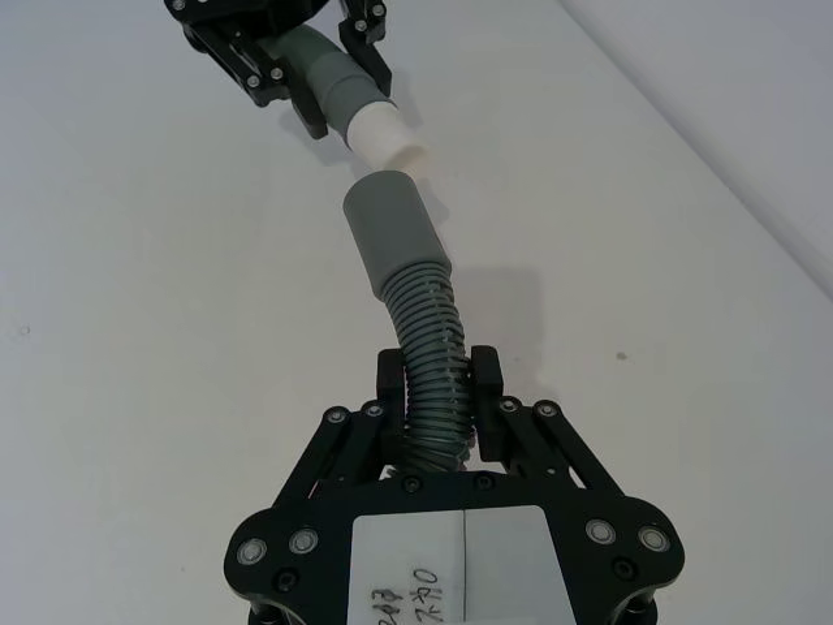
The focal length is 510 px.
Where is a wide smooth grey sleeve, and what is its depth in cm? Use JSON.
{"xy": [388, 235], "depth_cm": 17.8}
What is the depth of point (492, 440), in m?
0.152
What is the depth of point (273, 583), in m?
0.097
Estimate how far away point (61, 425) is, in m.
0.276
